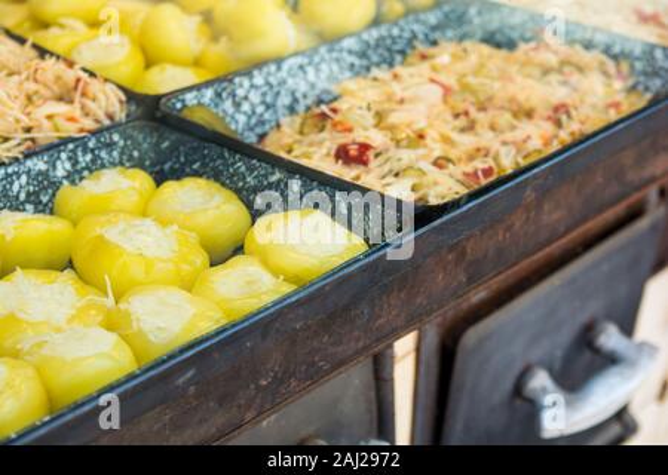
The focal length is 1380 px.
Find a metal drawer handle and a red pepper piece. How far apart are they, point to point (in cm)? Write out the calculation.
Metal drawer handle: pixel (593, 391), depth ~ 90.9 cm
Red pepper piece: pixel (354, 153), depth ~ 88.7 cm
Offset across the image ~ 22.1 cm
Depth offset = 90.9 - 88.7 = 2.2 cm
Total distance = sqrt(offset across the image**2 + depth offset**2) = sqrt(22.1**2 + 2.2**2) = 22.2 cm
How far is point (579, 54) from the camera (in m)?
1.082
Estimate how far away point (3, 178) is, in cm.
78.9
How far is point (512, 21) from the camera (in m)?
1.127
